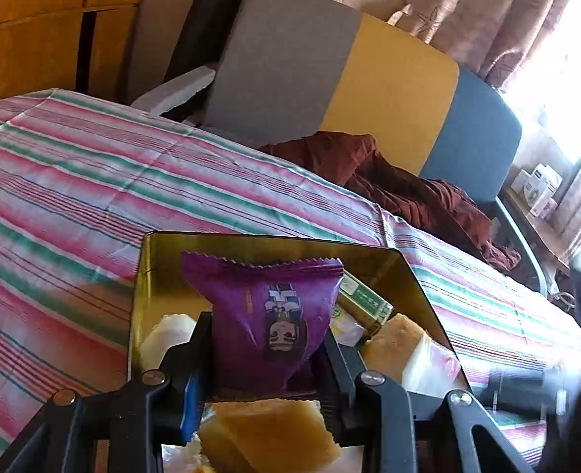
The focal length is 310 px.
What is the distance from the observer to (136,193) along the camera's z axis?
0.331 m

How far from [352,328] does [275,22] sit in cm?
91.2

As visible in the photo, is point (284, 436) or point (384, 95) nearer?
point (284, 436)

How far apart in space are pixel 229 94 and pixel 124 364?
0.891 meters

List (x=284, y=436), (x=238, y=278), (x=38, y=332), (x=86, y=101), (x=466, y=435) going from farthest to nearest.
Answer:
(x=86, y=101) > (x=38, y=332) > (x=284, y=436) > (x=238, y=278) > (x=466, y=435)

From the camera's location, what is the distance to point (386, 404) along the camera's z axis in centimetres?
6.6

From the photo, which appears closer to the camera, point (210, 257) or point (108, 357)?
point (210, 257)

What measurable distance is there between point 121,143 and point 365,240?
38.5 cm

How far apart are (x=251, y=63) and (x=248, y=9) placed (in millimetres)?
191

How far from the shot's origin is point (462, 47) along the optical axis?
0.859m

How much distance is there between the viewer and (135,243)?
28.1 centimetres

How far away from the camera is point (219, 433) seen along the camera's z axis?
0.179 meters

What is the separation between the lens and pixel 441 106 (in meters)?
0.861

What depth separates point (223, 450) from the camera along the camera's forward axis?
0.170 meters

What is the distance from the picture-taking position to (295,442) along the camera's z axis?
14.8cm

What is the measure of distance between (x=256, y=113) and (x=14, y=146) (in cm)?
73.0

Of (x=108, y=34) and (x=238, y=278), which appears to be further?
(x=108, y=34)

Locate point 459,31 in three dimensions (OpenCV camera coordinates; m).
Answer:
(0.659, -0.762, 0.826)

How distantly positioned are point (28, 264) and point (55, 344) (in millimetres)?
94

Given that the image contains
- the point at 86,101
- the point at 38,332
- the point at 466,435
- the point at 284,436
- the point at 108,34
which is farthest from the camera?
the point at 108,34

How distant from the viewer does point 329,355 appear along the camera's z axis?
3.50 inches

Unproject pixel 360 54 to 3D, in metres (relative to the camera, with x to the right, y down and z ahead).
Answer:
(0.229, -0.562, 0.810)

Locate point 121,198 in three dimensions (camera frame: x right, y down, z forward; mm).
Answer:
(-197, -46, 317)
